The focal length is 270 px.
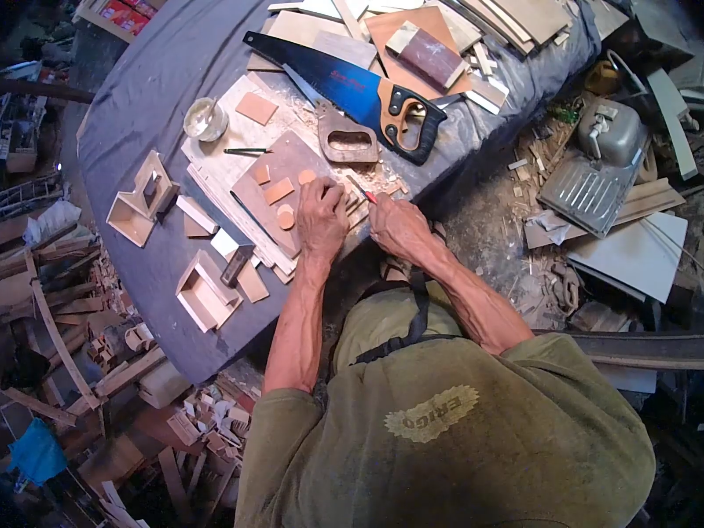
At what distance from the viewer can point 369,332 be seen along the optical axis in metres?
0.431

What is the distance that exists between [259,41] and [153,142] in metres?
0.397

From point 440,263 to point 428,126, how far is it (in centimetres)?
25.2

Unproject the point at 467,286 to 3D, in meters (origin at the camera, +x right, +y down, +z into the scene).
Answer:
(0.145, 0.029, 0.319)

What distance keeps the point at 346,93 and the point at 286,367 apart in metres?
0.484

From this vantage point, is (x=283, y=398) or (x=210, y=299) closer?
(x=283, y=398)

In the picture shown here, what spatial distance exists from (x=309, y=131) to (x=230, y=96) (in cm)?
22.5

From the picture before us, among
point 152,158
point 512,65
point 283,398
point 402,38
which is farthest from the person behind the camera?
point 152,158

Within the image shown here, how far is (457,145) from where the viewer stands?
45.5cm

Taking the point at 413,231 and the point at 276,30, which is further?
the point at 276,30

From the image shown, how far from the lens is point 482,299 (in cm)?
31.0

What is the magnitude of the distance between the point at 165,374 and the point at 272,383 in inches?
67.83

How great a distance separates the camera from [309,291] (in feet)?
1.255

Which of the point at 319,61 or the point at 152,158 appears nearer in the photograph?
the point at 319,61

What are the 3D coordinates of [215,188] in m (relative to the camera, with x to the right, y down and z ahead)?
(-0.286, -0.157, 0.499)

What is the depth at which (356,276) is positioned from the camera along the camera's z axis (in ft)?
4.367

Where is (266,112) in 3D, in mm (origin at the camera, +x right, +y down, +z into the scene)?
(-171, -304, 461)

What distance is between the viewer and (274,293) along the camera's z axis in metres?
0.546

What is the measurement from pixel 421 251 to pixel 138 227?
73.5 cm

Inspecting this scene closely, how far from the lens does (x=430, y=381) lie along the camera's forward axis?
0.255 metres

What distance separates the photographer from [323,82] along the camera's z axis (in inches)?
17.49

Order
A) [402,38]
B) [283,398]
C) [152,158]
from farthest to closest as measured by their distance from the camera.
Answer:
1. [152,158]
2. [402,38]
3. [283,398]

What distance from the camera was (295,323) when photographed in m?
0.364
